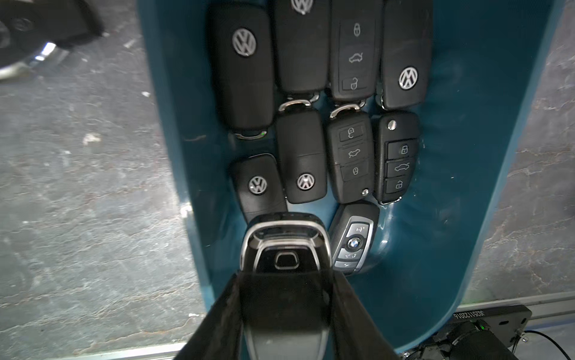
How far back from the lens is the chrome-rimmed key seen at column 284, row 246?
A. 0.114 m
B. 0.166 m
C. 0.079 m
C.

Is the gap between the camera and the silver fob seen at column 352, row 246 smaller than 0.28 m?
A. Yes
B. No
A.

